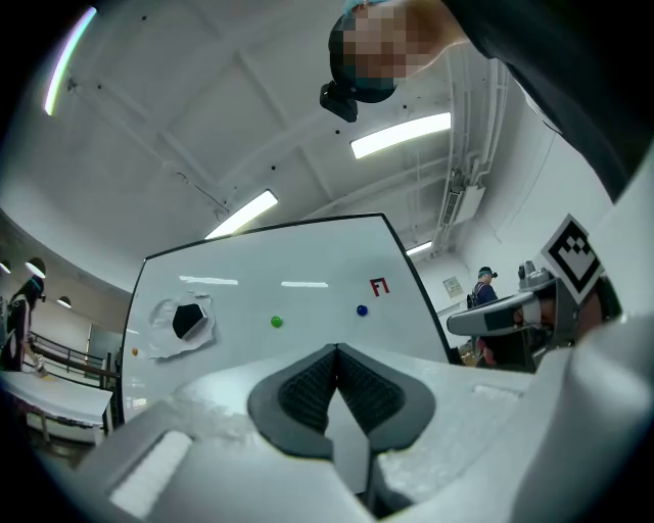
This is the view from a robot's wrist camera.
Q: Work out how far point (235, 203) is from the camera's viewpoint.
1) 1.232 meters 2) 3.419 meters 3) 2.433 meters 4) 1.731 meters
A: 3
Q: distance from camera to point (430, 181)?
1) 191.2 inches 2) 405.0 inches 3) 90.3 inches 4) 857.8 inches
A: 3
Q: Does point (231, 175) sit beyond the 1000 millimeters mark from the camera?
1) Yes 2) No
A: 1
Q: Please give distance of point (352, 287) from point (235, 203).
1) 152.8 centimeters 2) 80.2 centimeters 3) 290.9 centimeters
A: 3
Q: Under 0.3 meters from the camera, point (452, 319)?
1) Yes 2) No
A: 1
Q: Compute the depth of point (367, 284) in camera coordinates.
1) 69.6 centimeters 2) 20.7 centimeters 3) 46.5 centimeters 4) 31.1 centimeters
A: 3
